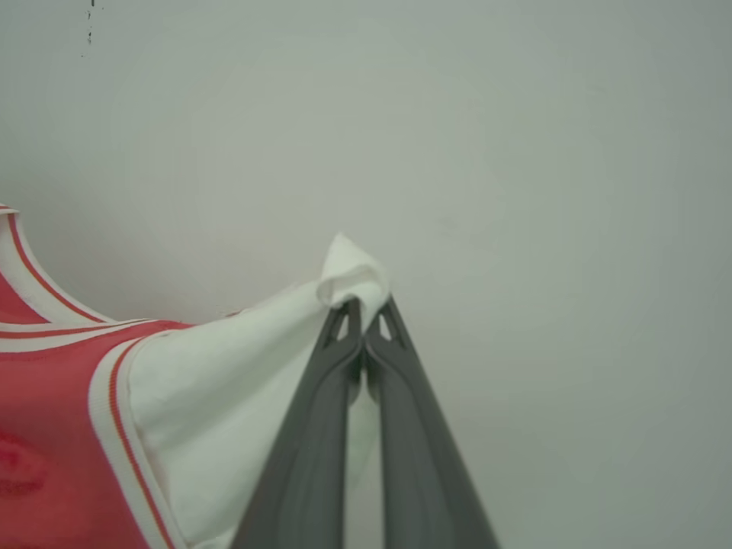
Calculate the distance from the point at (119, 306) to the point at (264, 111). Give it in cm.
approximately 24.7 cm

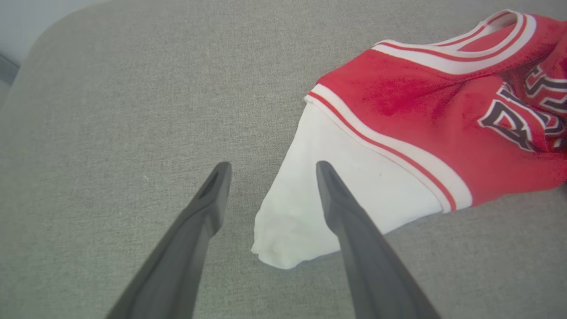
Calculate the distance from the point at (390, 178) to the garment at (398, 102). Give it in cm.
approximately 7.4 cm

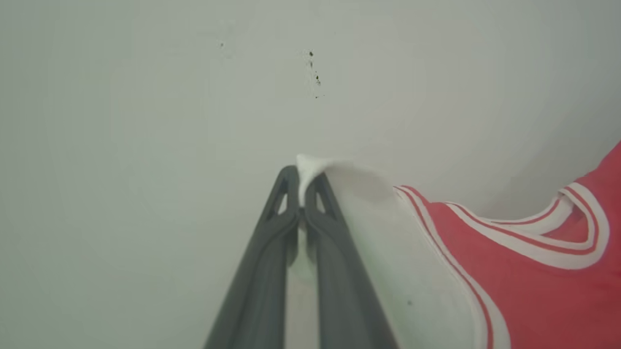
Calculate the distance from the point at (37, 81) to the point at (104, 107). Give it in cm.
approximately 7.2 cm

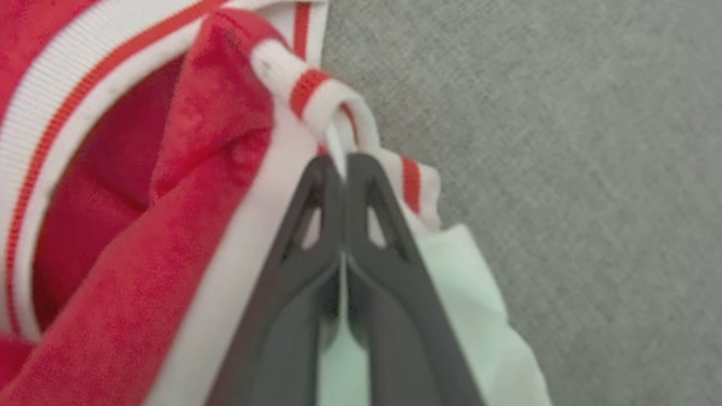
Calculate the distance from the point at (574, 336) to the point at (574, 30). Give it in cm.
approximately 8.4 cm

